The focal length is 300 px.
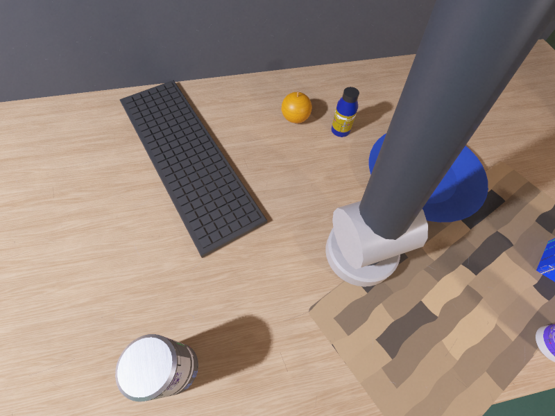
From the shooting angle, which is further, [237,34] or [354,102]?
[237,34]

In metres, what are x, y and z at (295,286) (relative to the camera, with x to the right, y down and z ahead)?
(0.029, 0.128, 0.497)

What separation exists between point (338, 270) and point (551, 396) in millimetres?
1024

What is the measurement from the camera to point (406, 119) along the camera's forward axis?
259 millimetres

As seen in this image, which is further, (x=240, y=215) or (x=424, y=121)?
(x=240, y=215)

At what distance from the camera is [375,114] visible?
27.22 inches

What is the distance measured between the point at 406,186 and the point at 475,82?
0.389 ft

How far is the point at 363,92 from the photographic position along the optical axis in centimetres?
72.6

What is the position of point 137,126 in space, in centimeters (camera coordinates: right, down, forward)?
(-29.6, -17.3, 64.0)

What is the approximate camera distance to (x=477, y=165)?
600 millimetres

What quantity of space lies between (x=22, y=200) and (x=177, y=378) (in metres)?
0.47

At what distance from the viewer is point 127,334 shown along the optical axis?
1.497 feet

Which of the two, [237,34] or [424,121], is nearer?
[424,121]

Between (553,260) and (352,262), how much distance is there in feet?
1.13

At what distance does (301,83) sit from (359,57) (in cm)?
17.9

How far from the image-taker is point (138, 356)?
0.33m

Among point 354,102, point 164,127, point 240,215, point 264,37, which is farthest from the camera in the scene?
point 264,37

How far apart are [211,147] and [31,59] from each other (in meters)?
0.41

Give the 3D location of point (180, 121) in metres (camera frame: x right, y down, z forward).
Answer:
(-0.207, -0.185, 0.645)

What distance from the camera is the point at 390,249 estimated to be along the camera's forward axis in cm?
40.0

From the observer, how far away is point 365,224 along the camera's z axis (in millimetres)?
391

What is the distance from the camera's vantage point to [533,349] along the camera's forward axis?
1.500ft

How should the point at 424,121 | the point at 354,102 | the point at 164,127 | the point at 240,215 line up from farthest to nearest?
the point at 164,127
the point at 354,102
the point at 240,215
the point at 424,121
